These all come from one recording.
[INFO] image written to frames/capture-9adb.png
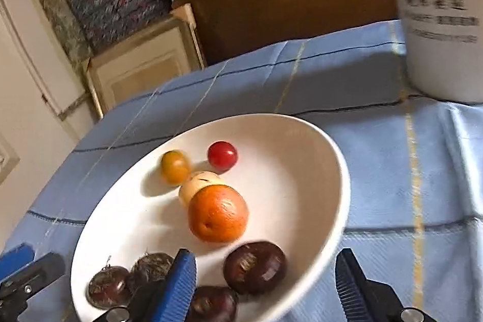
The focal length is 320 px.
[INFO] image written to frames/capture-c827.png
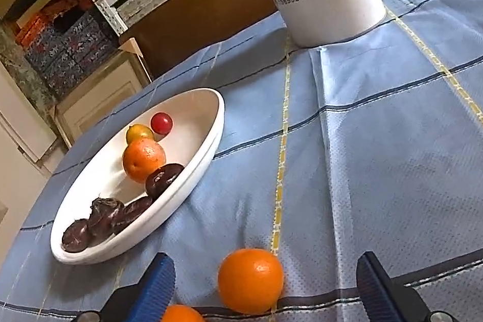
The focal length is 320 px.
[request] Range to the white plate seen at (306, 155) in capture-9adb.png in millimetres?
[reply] 269
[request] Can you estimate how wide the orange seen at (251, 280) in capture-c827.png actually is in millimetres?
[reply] 36
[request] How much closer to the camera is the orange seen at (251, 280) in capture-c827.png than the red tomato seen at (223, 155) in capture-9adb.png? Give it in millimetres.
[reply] 152
